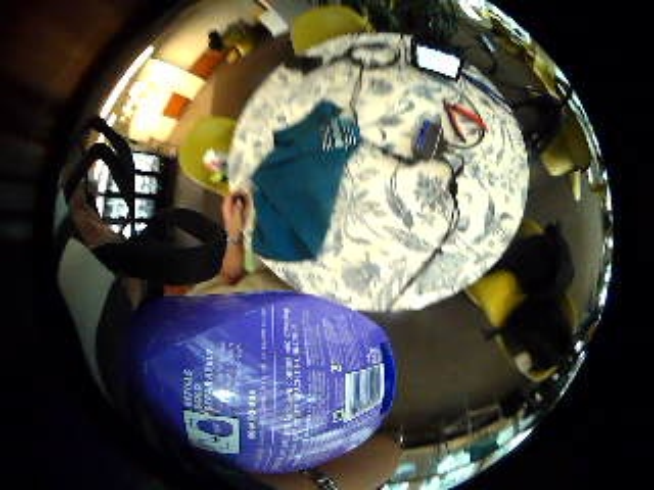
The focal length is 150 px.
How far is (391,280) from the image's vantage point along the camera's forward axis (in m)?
0.30

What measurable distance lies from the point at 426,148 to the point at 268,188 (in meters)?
0.38

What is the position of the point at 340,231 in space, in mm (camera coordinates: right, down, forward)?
(18, -9, 336)

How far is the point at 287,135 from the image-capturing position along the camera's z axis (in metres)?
0.35

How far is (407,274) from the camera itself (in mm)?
288

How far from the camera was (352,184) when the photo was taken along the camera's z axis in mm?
318

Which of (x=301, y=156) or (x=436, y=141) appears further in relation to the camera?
(x=301, y=156)

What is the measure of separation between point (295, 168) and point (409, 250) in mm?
315

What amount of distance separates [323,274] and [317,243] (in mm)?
74

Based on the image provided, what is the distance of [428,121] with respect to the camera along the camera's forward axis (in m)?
0.24

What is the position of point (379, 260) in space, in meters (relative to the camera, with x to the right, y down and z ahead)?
(0.098, 0.051, 0.310)

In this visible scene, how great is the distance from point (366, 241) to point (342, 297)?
141mm

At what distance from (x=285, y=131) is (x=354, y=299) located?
18.23 inches

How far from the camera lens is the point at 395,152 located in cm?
28.0

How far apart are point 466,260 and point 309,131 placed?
1.486ft

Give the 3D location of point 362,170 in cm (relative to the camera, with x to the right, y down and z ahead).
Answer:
(6.5, -13.9, 30.7)

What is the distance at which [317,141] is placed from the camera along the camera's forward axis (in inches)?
12.71

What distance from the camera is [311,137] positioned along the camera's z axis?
327mm

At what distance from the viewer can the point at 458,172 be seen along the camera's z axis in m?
0.23
